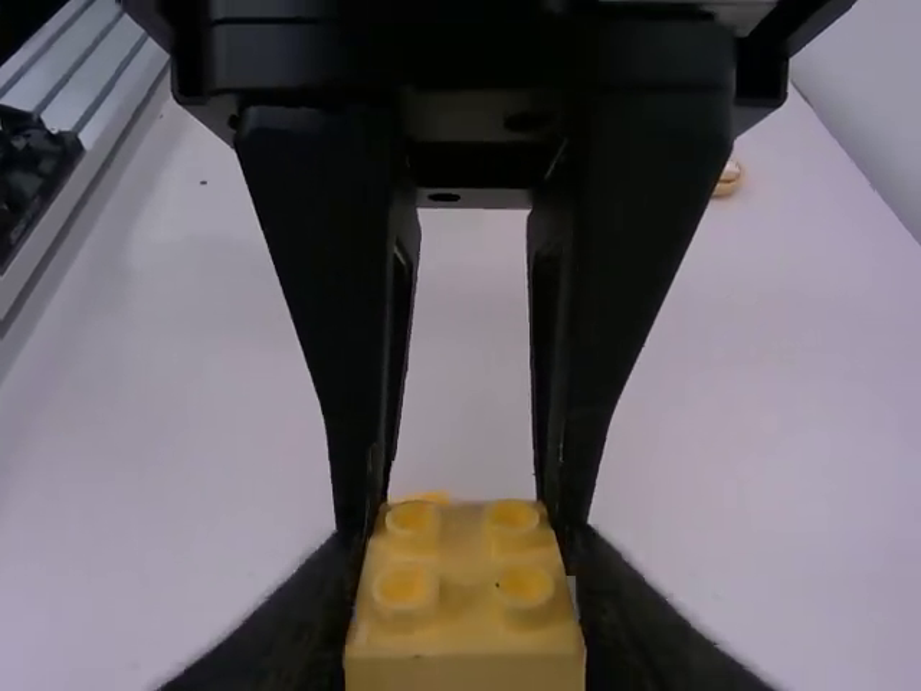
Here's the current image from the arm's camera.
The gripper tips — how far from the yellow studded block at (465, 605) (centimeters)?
1.5 centimeters
